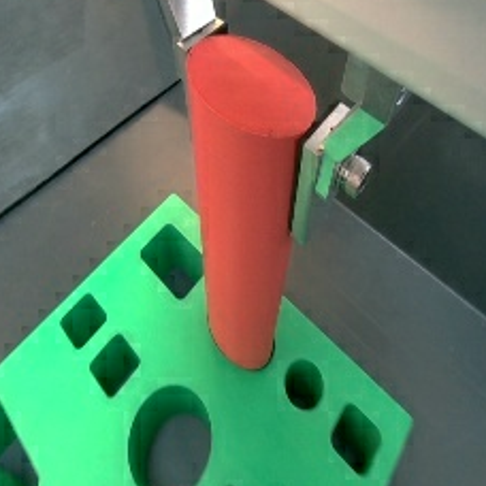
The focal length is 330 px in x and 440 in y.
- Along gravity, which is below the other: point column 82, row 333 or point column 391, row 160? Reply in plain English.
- It's point column 82, row 333.
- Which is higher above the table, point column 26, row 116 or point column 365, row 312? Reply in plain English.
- Point column 26, row 116 is higher.
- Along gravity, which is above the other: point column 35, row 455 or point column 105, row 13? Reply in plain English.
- Point column 105, row 13 is higher.
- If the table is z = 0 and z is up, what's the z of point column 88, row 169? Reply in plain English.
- Its height is 0.0 inches.
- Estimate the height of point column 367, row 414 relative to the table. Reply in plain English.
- Its height is 1.9 inches.
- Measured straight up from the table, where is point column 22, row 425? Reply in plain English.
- It's 1.9 inches up.
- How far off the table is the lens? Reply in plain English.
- The camera is at 10.6 inches.
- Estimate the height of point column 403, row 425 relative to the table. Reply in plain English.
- It's 1.9 inches up.
